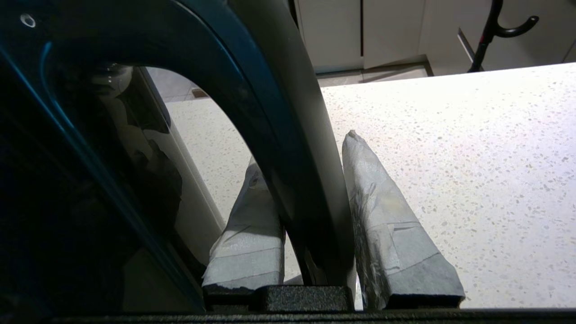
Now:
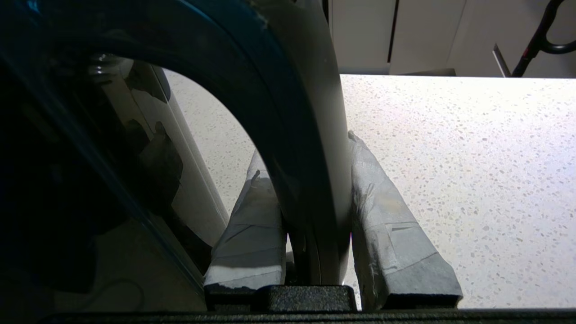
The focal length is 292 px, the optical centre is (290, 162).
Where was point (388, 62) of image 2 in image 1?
[361, 56]
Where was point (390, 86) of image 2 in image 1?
[350, 94]
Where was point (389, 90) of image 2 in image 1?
[350, 98]
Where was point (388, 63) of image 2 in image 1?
[361, 57]
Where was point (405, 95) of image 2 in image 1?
[364, 101]
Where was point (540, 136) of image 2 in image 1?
[485, 128]
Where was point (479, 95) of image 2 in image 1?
[431, 94]
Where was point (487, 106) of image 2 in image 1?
[438, 104]
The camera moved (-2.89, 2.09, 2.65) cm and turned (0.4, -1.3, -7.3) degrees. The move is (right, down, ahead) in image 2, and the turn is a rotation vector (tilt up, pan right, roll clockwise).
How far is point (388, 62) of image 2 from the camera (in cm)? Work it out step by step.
Same point in image 1: (361, 56)
Lens distortion: small
Without the rotation = (361, 56) rotated by (-0.4, 1.3, 7.3) degrees = (381, 68)
Disparity in x = 381 - 388 = -7 px, too small to triangulate
Depth by eye ≈ 140.6 cm
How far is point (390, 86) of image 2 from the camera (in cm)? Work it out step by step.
Same point in image 1: (350, 94)
Lens distortion: small
Without the rotation = (350, 94) rotated by (-0.4, 1.3, 7.3) degrees = (365, 104)
Disparity in x = 365 - 390 = -25 px
Pixels from centre = 365 - 290 = 75 px
Depth = (focal length * move right - pixels from centre * move ahead) / disparity = (292 * (-2.89) - 75 * 2.65) / (-25) = (-843.88 - 198.75) / (-25) = -1042.63 / (-25) = 41.7 cm
